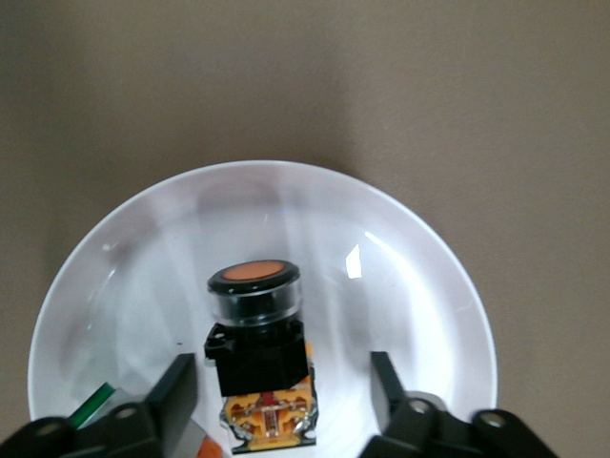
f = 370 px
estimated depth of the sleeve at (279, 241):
not found
range to the small pinkish-white plate at (410, 277):
0.151 meters
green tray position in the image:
no green tray in this image
orange switch pixel:
(257, 354)
